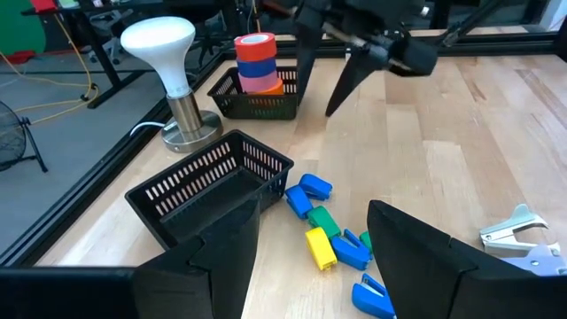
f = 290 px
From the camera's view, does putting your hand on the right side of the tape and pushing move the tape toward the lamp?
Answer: Yes
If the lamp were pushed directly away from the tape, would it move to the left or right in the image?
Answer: Left
